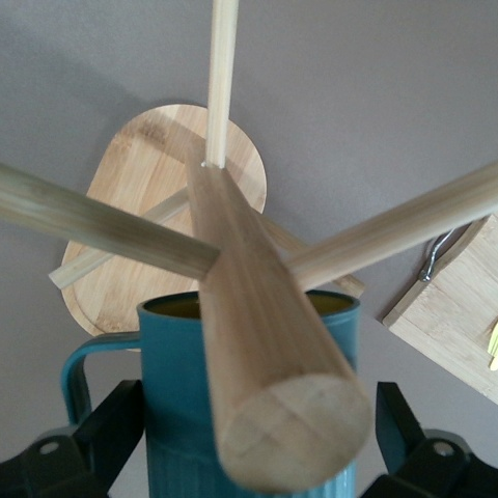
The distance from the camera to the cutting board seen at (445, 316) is 42.7 cm.
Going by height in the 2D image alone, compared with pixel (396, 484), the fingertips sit higher.
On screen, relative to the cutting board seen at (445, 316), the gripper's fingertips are lower.
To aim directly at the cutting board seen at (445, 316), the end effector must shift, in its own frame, down.
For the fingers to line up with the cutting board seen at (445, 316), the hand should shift 18.2 cm right.
